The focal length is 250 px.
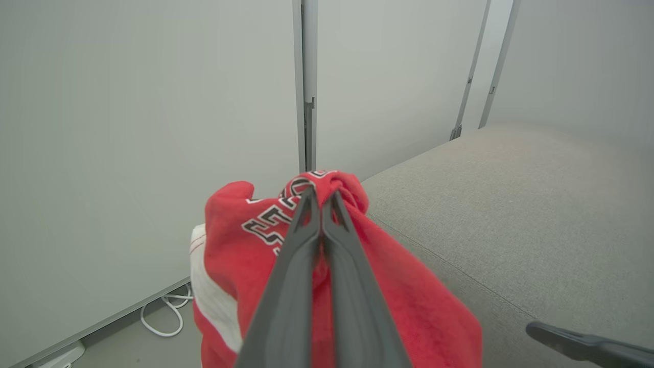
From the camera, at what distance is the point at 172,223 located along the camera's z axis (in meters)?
0.598

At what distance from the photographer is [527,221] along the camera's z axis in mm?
437

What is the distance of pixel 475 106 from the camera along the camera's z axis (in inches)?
53.60

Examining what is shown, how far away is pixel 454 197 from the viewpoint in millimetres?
513

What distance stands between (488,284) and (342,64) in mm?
670

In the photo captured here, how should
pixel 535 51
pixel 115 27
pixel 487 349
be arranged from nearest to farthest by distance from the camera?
pixel 487 349, pixel 115 27, pixel 535 51

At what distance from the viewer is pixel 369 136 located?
3.229ft

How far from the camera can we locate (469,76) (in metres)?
1.324

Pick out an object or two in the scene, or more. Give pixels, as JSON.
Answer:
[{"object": "white cable", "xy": [163, 334]}]

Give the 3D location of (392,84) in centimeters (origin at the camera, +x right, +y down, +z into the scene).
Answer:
(24.6, -35.2, 94.5)

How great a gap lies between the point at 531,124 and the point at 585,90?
0.237 m

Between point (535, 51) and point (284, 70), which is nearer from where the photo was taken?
point (284, 70)

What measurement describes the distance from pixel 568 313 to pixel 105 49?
812 mm

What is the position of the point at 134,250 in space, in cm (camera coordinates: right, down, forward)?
(-44.7, 17.2, 56.0)

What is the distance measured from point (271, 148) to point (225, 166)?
13.8 centimetres

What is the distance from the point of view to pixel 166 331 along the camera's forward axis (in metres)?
0.617

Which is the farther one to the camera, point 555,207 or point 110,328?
point 110,328

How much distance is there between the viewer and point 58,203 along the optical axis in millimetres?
436
